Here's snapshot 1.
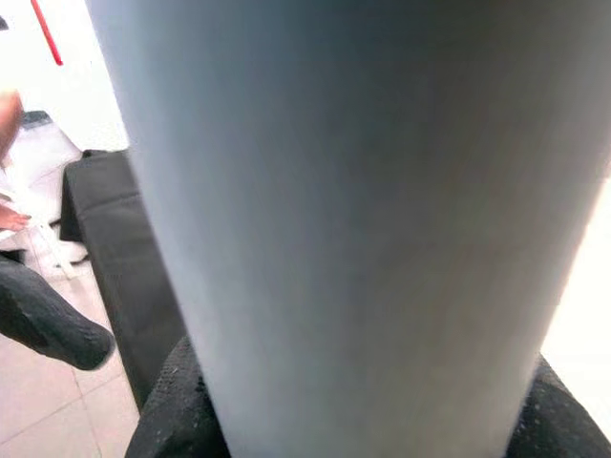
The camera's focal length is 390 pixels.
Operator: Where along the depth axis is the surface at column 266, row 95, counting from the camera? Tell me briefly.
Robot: That's 1.8 inches.
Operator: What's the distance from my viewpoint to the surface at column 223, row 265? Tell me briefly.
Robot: Maybe 2.2 inches.
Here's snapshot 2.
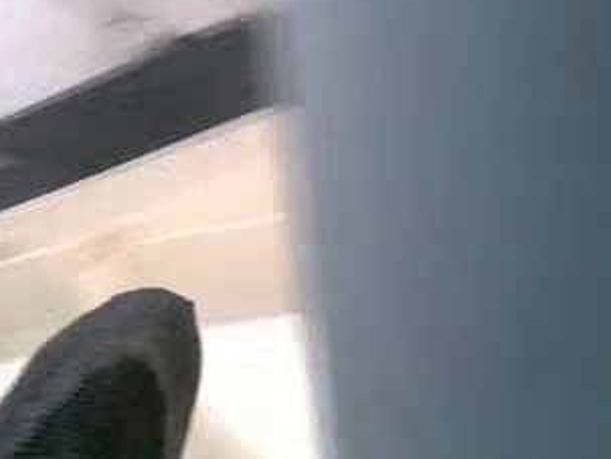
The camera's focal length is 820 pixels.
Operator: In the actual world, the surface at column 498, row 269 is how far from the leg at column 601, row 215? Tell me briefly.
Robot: Estimated: 0.4 inches.
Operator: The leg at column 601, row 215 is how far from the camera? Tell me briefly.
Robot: About 2.2 inches.
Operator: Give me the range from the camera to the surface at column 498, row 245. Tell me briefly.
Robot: Estimated at 2.4 inches.
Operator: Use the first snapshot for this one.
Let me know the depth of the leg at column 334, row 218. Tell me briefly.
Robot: The depth is 1.9 inches.
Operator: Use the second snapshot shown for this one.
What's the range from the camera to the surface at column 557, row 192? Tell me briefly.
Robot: It's about 2.3 inches away.
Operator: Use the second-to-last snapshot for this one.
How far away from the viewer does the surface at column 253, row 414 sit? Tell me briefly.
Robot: Close to 2.6 inches.
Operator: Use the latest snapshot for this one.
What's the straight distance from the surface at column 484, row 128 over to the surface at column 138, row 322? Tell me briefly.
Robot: I get 1.9 inches.
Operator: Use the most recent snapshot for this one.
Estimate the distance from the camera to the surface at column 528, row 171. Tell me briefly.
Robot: Around 2.3 inches.
